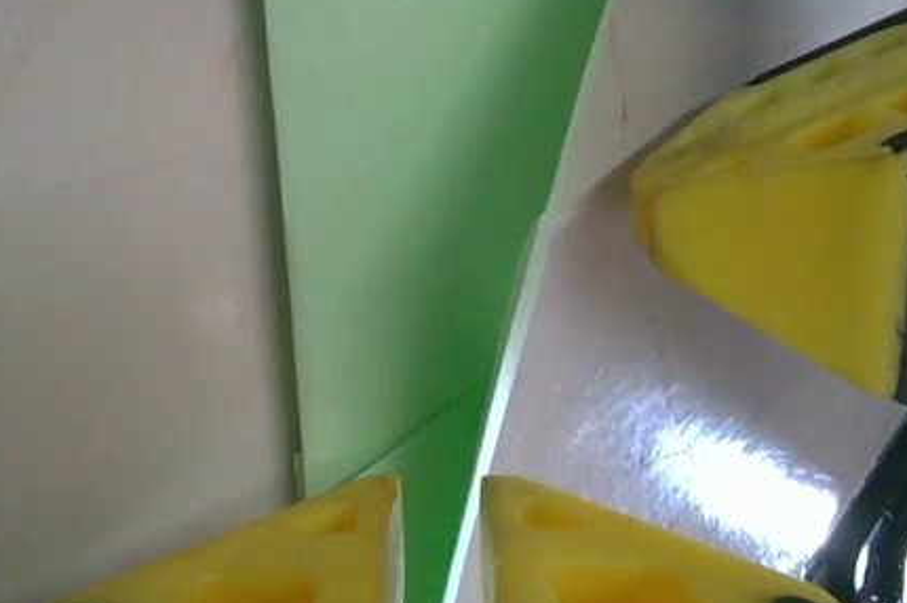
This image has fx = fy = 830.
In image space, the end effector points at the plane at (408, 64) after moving up.
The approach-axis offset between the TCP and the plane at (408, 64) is 4.4 cm.
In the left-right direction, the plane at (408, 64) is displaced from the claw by 0.5 cm left.
